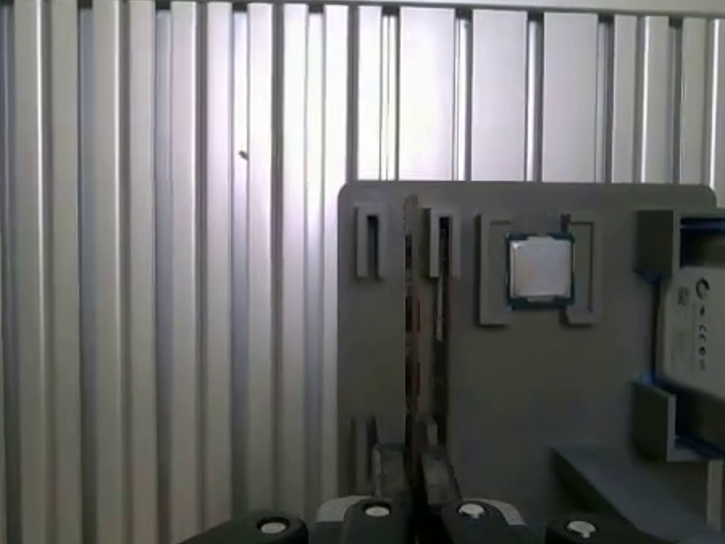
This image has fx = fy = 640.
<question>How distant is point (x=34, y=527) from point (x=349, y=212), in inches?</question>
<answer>9.3in</answer>
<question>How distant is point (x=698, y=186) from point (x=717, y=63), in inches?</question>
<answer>2.7in</answer>
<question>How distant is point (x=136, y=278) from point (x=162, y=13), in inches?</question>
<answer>5.5in</answer>
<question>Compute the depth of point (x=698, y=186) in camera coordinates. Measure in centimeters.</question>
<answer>34.0cm</answer>
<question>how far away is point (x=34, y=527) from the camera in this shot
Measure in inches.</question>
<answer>13.3in</answer>
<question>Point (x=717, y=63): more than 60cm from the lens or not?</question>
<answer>no</answer>
